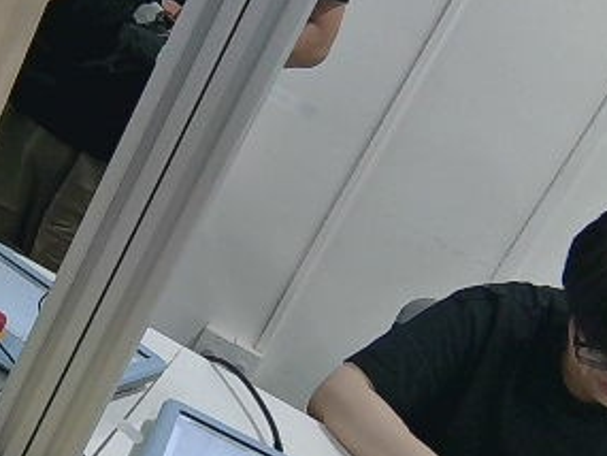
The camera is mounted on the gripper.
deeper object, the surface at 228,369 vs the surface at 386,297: The surface at 386,297
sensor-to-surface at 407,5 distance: 2.42 m
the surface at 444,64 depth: 2.44 m
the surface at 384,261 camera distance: 2.54 m
